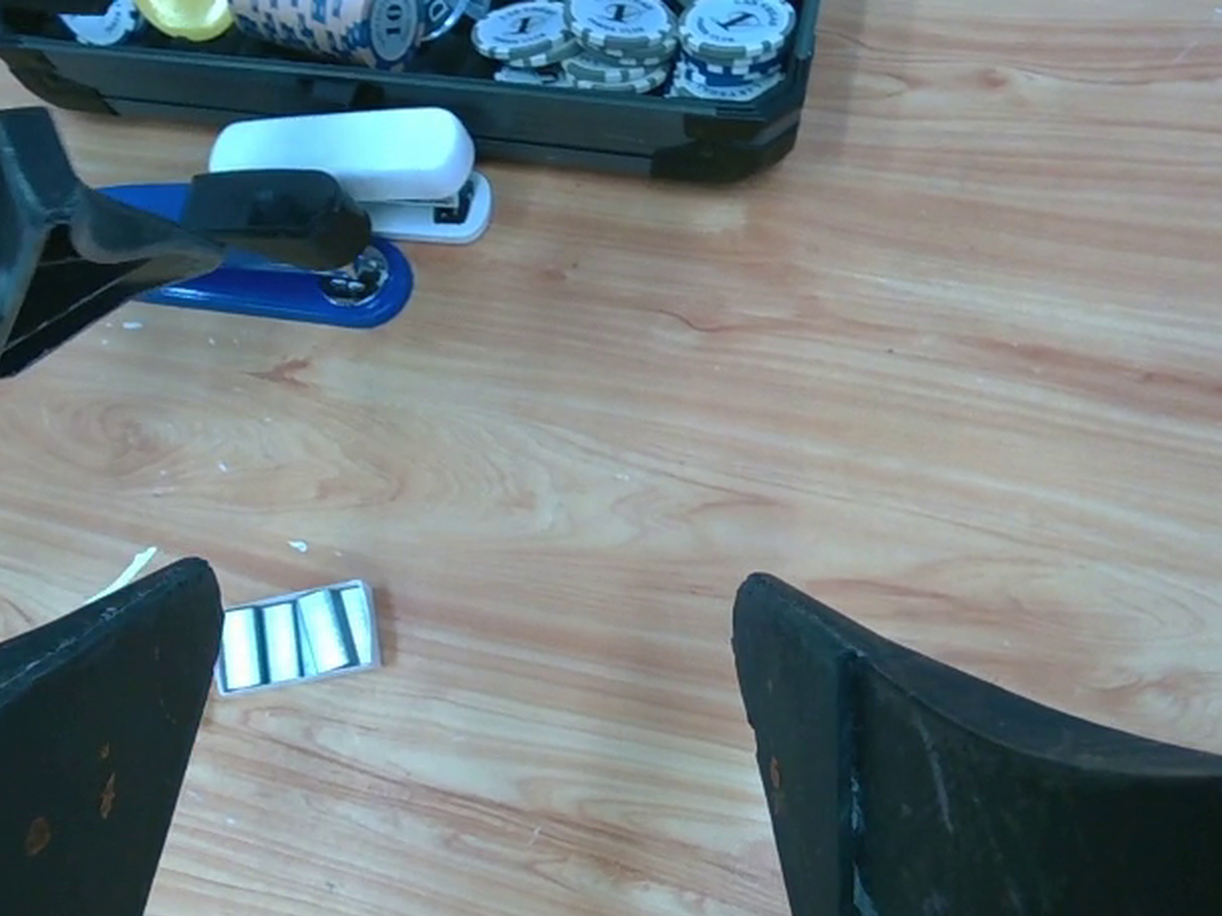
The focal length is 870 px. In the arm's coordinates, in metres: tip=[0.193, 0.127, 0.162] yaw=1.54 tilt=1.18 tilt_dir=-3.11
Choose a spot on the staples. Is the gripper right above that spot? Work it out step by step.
Staples: at (294, 637)
Where the gripper would land: (559, 659)
Gap right in the image ≈ -0.091 m
Gap up in the image ≈ 0.008 m
Image right, in the arm's axes = (cos(yaw), sin(yaw)) = (cos(1.54), sin(1.54)) = (0.031, 1.000)
Image up, in the arm's axes = (-sin(yaw), cos(yaw)) = (-1.000, 0.031)
Move = gap right · image right + gap up · image up = -0.091 · (0.031, 1.000) + 0.008 · (-1.000, 0.031) = (-0.011, -0.091) m
Goal = tip + move = (0.193, 0.127) + (-0.011, -0.091) = (0.182, 0.036) m
Distance to move = √((-0.011)² + (-0.091)²) = 0.092 m
Lined up (within 0.02 m)? 0.092 ≥ 0.02, so no
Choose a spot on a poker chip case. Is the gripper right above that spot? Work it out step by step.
Poker chip case: at (631, 137)
Where the gripper would land: (559, 659)
Gap right in the image ≈ 0.032 m
Gap up in the image ≈ 0.180 m
Image right, in the arm's axes = (cos(yaw), sin(yaw)) = (cos(1.54), sin(1.54)) = (0.031, 1.000)
Image up, in the arm's axes = (-sin(yaw), cos(yaw)) = (-1.000, 0.031)
Move = gap right · image right + gap up · image up = 0.032 · (0.031, 1.000) + 0.180 · (-1.000, 0.031) = (-0.179, 0.038) m
Goal = tip + move = (0.193, 0.127) + (-0.179, 0.038) = (0.014, 0.165) m
Distance to move = √((-0.179)² + 0.038²) = 0.183 m
Lined up (within 0.02 m)? 0.183 ≥ 0.02, so no
